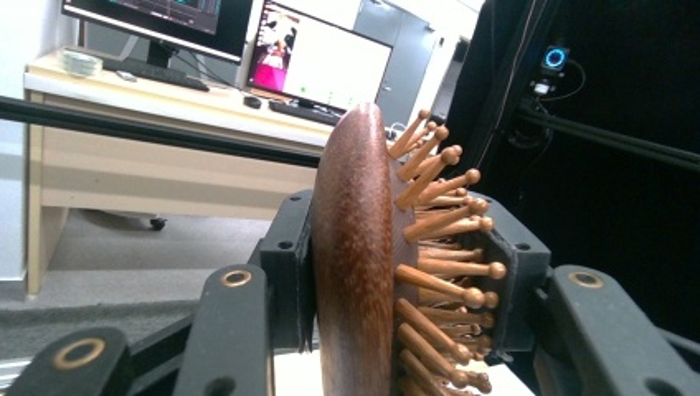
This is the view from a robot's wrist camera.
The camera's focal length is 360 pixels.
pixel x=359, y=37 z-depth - 160 cm
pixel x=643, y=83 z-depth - 108 cm
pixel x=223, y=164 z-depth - 128 cm
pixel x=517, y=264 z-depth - 8 cm
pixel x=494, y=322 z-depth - 9 cm
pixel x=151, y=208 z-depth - 124 cm
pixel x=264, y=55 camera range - 148 cm
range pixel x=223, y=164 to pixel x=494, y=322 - 129 cm
